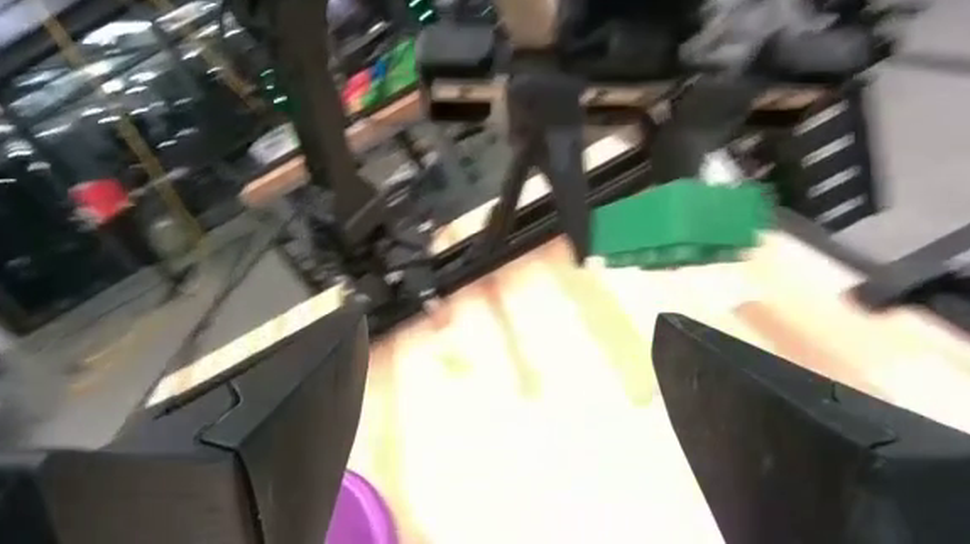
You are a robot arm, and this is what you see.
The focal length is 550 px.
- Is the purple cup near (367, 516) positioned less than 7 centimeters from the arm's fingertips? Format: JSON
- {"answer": false}
